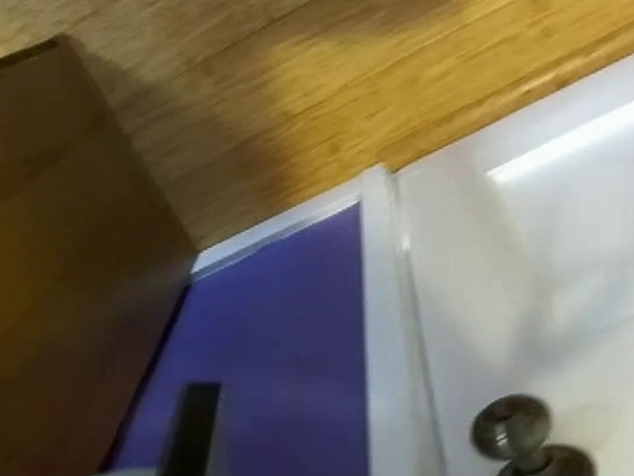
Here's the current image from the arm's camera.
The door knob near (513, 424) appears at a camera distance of 543 mm.
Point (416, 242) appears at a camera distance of 1148 mm.
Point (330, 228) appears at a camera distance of 1370 mm.
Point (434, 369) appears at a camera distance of 801 mm.
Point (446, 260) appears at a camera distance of 1043 mm.
